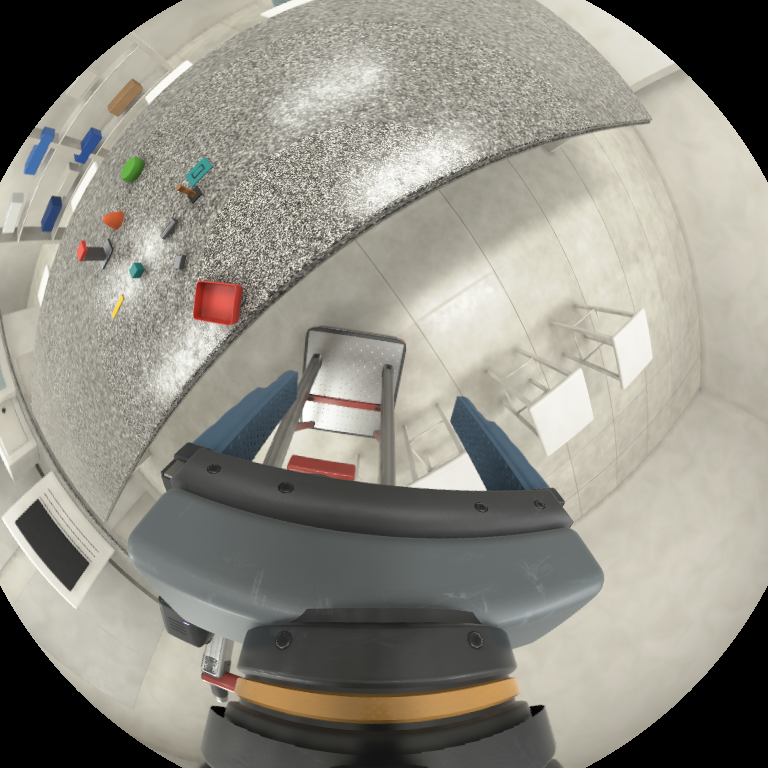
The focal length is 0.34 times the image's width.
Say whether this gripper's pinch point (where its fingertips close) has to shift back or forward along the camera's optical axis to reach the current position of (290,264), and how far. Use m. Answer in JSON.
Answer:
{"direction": "forward", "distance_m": 0.387}

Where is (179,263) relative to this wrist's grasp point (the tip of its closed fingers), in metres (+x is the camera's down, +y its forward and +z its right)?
(-0.363, 0.333, -0.591)

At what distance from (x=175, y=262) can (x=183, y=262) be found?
0.087 feet

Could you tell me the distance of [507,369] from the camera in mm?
1611

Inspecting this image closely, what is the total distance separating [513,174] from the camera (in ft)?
3.853

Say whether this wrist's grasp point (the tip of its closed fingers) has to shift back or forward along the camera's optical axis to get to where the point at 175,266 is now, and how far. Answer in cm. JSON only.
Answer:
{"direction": "forward", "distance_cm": 33.4}

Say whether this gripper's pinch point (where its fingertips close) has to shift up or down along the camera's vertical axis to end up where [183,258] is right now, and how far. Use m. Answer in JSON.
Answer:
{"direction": "up", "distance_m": 0.380}

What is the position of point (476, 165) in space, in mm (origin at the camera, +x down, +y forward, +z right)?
(-628, 533, 266)

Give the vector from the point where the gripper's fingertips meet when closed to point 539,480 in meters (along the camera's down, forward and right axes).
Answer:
(0.035, -0.104, 0.080)

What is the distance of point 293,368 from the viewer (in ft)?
5.139

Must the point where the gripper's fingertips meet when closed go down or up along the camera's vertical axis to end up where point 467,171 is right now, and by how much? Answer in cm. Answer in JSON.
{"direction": "up", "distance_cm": 61.4}

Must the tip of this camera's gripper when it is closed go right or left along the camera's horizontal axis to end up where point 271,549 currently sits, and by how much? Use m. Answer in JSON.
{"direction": "left", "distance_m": 0.019}

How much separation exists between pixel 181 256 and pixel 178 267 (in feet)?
0.111

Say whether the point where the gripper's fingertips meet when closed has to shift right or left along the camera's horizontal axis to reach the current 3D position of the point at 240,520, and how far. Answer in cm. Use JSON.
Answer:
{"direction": "left", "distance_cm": 2.8}

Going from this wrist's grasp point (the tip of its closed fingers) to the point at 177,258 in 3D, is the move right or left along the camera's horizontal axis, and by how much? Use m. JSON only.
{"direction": "left", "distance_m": 0.600}

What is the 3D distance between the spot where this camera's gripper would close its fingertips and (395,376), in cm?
119.9

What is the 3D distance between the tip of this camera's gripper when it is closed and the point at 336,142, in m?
0.725

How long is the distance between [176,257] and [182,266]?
3.6 centimetres

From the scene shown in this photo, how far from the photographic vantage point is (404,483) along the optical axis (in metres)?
1.881

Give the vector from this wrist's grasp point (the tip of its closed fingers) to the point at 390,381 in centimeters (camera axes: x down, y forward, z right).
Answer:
(-2.3, 102.8, 3.7)
